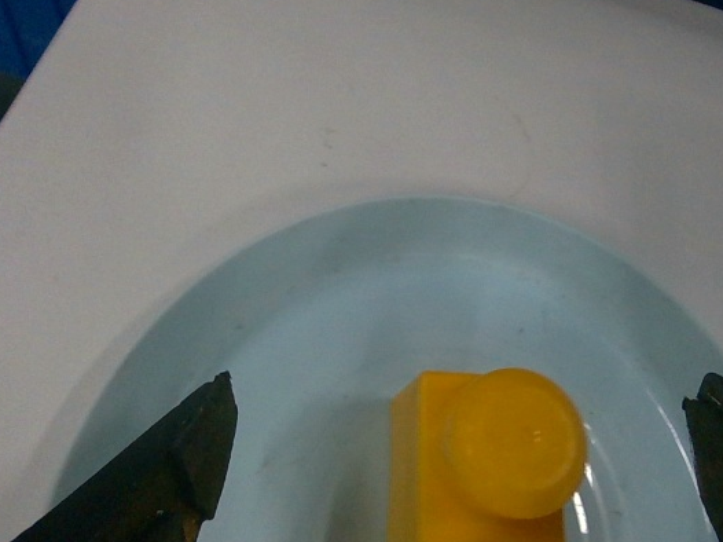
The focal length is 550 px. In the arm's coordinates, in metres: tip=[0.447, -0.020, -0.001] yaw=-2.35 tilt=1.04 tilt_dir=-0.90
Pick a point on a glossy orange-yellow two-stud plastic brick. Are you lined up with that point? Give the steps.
Glossy orange-yellow two-stud plastic brick: pixel (490, 479)
Where the gripper would land, going straight down: (460, 402)
Offset right in the image ≈ 0.005 m
Offset up in the image ≈ -0.013 m
Image right, in the arm's axes = (cos(yaw), sin(yaw)) = (cos(-2.35), sin(-2.35)) = (-0.703, -0.711)
Image up, in the arm's axes = (-sin(yaw), cos(yaw)) = (0.711, -0.703)
Move = offset right · image right + offset up · image up = 0.005 · (-0.703, -0.711) + (-0.013) · (0.711, -0.703) = (-0.013, 0.006) m
Target = tip + move = (0.447, -0.020) + (-0.013, 0.006) = (0.434, -0.014) m
Length of the move = √((-0.013)² + 0.006²) = 0.014 m
Lined up (within 0.02 m)? 0.014 < 0.02, so yes
